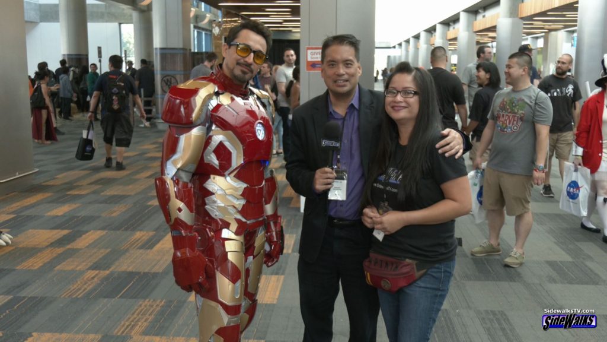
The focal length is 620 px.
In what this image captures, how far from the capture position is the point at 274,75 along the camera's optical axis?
385 inches

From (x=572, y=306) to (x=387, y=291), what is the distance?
232cm

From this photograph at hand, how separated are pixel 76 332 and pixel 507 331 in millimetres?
2539

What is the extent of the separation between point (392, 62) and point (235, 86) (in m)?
60.2

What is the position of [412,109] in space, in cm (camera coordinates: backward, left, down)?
(-226, -40, -22)

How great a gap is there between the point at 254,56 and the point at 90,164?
8262mm

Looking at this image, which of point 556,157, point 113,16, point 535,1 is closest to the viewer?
point 556,157

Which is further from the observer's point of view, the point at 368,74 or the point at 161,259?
the point at 368,74

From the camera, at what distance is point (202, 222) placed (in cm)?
245

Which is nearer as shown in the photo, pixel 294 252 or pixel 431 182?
pixel 431 182

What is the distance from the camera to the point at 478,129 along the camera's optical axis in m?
7.00

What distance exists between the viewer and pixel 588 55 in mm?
12023

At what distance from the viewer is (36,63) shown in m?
34.8

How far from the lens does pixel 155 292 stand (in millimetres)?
4285

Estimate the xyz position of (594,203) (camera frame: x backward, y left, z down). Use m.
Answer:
(-5.85, -2.76, 0.31)

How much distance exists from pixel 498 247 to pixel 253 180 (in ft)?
11.0

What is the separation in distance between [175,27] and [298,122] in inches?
577

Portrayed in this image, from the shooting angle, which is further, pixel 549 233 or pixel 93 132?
pixel 93 132

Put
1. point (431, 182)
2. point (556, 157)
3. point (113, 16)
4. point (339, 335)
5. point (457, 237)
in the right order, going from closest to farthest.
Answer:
point (431, 182), point (339, 335), point (457, 237), point (556, 157), point (113, 16)

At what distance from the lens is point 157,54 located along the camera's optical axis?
54.3ft

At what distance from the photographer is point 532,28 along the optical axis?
33.7 m

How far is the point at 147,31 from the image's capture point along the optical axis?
25891 millimetres

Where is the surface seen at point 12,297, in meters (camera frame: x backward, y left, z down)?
(-4.18, 1.98, 0.86)
